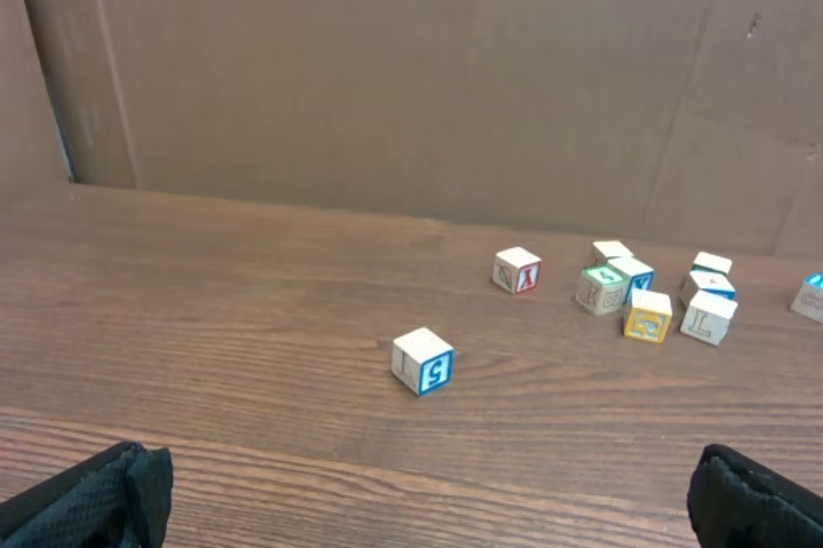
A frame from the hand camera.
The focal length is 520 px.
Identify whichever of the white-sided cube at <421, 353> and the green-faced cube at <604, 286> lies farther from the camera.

the green-faced cube

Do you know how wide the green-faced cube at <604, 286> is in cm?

4.0 cm

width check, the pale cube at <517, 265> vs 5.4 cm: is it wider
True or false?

false

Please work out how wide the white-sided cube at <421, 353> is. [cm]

4.7 cm

